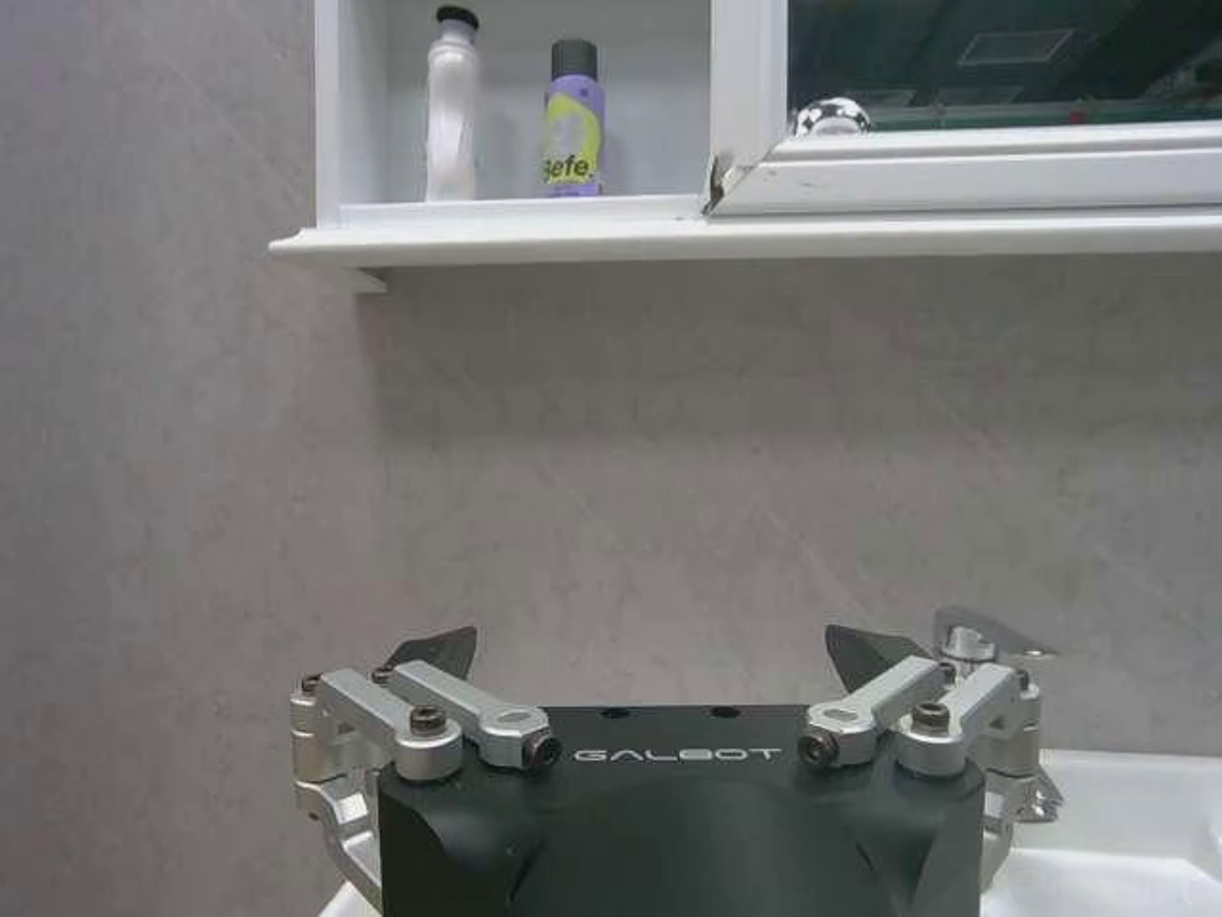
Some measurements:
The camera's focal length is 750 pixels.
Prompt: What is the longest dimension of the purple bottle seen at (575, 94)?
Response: 11.5 cm

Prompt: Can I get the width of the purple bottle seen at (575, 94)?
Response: 4.0 cm

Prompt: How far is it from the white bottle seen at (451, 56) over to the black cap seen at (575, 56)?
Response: 8.9 cm

